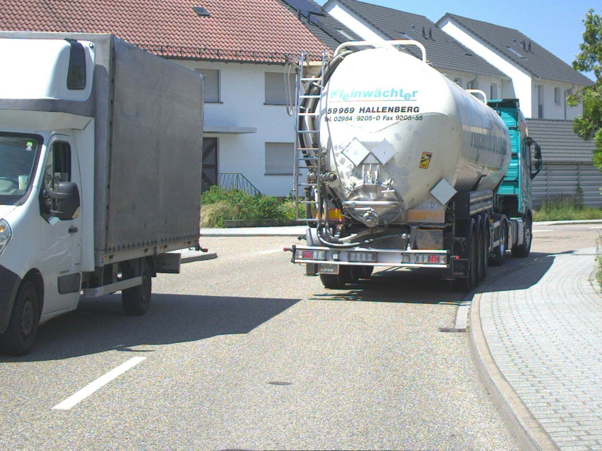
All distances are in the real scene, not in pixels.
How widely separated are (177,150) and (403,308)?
418 centimetres

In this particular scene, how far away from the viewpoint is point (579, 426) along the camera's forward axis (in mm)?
8246

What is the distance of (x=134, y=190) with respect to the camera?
46.3ft

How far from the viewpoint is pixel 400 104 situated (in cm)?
1847

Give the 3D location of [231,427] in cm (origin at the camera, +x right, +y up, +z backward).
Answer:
(-46, -135, -869)

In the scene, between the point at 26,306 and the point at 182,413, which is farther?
the point at 26,306

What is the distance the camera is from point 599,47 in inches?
806

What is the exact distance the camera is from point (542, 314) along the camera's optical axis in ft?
52.3

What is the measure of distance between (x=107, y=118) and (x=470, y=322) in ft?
18.5

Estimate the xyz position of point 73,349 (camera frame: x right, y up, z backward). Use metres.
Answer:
(-2.23, -1.21, -12.66)

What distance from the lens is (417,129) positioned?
60.5 ft

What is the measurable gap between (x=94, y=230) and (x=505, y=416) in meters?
5.74

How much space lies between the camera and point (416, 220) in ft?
62.7

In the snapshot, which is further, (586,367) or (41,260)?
(41,260)

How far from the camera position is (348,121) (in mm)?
18652

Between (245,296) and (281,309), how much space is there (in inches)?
75.9

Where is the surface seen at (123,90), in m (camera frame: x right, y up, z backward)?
(-1.90, 1.44, -13.81)

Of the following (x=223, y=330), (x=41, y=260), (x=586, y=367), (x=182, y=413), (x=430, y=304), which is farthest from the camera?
(x=430, y=304)

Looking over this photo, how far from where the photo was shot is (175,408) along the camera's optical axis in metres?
9.44

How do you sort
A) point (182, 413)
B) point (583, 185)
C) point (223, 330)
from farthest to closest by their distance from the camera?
point (583, 185) > point (223, 330) > point (182, 413)

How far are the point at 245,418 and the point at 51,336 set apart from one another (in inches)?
154

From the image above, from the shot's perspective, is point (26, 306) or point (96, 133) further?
point (96, 133)

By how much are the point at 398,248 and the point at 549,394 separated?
9360 millimetres
